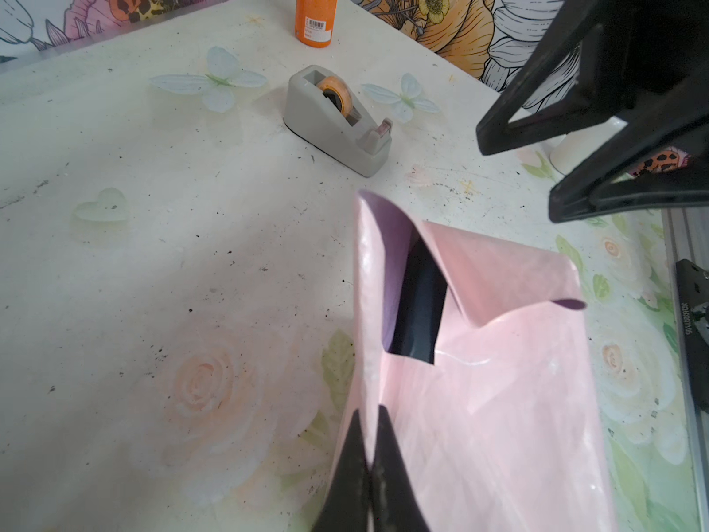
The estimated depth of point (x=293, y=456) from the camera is 198 mm.
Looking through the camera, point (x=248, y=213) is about 275 mm away.
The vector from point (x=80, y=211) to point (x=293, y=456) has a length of 236 mm.
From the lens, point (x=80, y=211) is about 244 mm away.
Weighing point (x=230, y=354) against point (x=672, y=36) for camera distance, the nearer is point (x=672, y=36).
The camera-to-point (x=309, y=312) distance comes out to 244 mm.
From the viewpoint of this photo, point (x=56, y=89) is 293 mm away.
